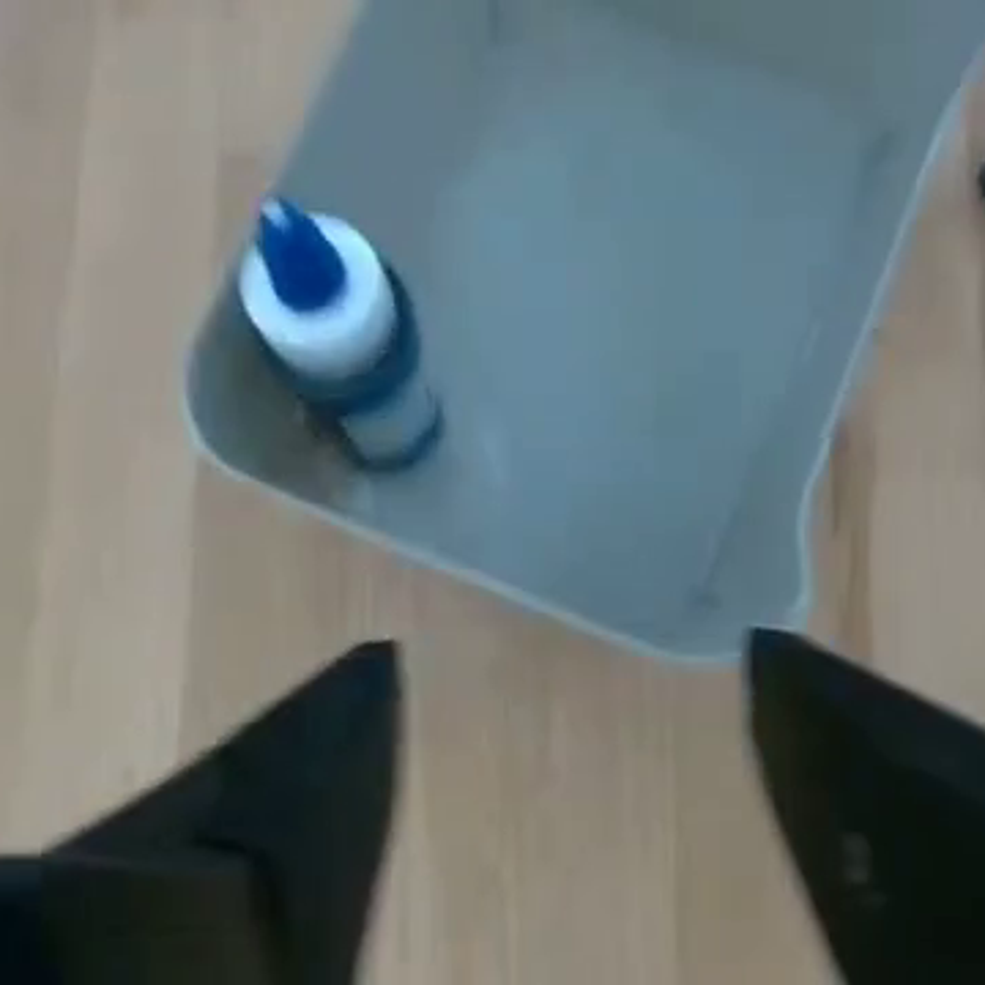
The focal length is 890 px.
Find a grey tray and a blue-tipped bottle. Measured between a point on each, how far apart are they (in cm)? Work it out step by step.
Grey tray: at (622, 168), depth ≈ 27.4 cm
Blue-tipped bottle: at (324, 296), depth ≈ 16.9 cm
Offset across the image ≈ 9.8 cm
Depth offset = 27.4 − 16.9 = 10.5 cm
Straight-line distance = √(offset across the image² + depth offset²) = √(9.8² + 10.5²) = 14.4 cm
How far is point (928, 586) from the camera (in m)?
0.252
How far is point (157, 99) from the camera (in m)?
0.288
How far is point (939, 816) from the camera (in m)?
0.068
